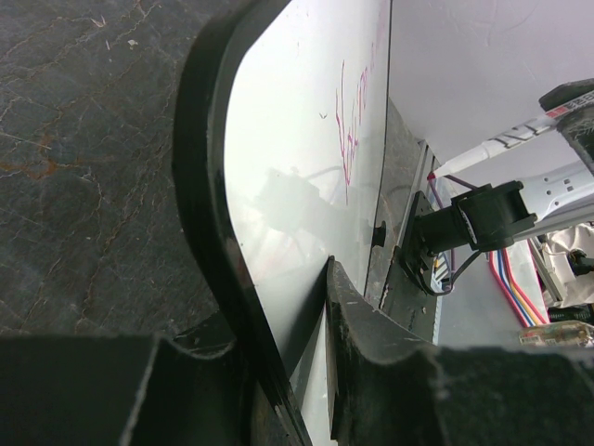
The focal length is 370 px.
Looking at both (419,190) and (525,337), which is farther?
(525,337)

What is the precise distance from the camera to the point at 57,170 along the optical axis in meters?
0.210

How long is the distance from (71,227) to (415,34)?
2.257 ft

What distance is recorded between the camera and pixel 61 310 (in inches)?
7.43

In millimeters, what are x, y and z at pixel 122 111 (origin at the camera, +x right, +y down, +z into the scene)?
(-128, -80, 256)

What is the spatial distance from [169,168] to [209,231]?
226 mm

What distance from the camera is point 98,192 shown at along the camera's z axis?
0.735 feet

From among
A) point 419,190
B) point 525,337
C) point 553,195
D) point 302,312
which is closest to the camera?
point 302,312

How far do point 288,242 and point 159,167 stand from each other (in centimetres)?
19.9

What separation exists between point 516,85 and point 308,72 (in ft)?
2.410

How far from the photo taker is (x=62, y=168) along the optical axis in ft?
0.698

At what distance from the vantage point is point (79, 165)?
221 mm

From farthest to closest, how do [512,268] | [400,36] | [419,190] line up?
[512,268]
[400,36]
[419,190]

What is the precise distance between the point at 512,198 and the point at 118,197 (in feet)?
1.512

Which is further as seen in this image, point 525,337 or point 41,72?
point 525,337

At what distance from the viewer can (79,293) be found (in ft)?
0.648

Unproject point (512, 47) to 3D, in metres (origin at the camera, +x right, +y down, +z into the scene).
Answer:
(0.377, -0.316, 0.647)

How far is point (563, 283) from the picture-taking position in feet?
4.395

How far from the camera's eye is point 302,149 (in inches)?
4.17

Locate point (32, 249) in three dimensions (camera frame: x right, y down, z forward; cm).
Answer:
(-14.2, 1.3, 18.8)

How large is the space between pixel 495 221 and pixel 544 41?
0.383m

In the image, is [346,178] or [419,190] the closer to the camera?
[346,178]

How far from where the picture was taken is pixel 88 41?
0.834 ft
